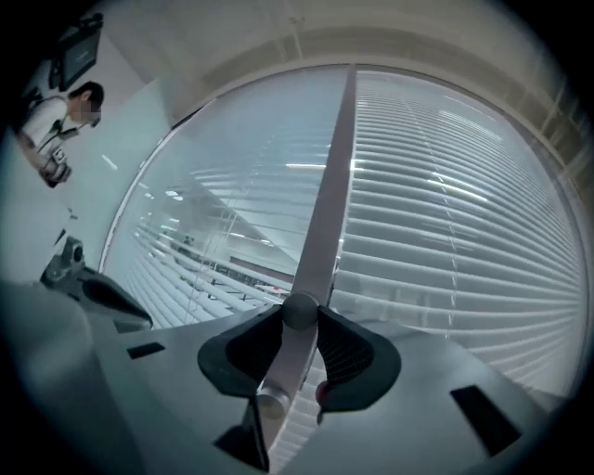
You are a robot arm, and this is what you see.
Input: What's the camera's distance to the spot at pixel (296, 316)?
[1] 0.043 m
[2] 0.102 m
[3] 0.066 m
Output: 2
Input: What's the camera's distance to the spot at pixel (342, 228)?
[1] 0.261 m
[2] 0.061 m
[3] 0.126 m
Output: 3
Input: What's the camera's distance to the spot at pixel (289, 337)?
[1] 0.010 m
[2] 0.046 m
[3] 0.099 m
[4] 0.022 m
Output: 3
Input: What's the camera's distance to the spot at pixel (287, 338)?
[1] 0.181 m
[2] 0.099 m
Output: 2
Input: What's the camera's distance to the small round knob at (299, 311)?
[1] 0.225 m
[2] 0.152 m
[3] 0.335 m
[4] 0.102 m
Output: 4
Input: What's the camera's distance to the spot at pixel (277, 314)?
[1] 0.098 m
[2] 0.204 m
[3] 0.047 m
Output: 1
